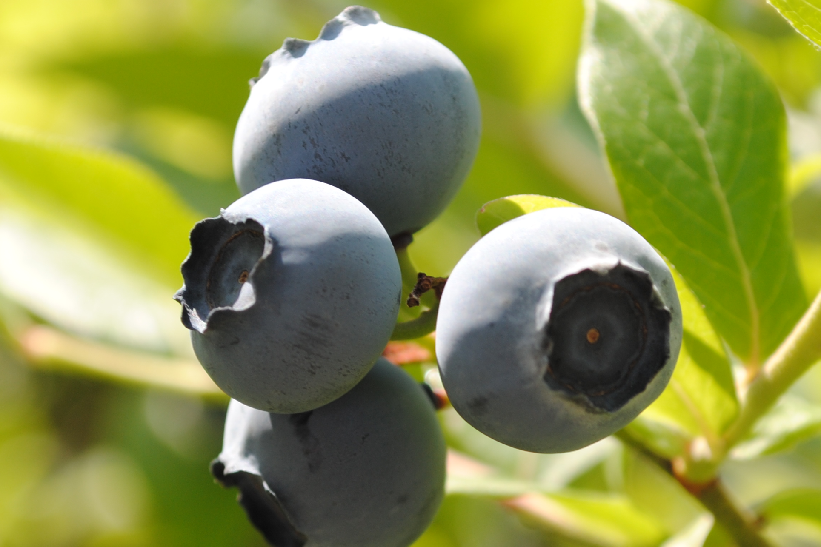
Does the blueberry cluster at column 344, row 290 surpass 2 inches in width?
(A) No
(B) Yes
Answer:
A
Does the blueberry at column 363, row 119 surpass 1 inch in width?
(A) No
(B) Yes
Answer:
A
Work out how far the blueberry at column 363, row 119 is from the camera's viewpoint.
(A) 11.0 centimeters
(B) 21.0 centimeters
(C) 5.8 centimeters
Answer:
A
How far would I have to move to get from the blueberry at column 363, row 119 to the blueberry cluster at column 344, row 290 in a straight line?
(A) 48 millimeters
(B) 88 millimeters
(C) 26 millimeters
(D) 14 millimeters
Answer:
D
